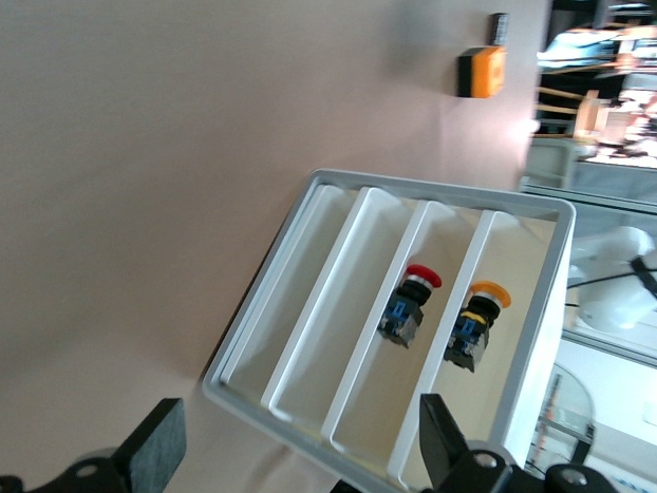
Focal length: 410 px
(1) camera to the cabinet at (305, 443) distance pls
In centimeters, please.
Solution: 36 centimeters
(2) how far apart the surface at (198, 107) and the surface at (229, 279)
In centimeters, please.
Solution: 17 centimeters
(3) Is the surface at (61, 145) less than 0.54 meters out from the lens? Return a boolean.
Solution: true
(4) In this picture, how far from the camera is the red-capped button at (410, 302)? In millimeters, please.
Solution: 391 millimeters
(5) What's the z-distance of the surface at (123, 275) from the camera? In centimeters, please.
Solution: 34 centimeters
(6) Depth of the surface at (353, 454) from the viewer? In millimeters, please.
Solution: 344 millimeters
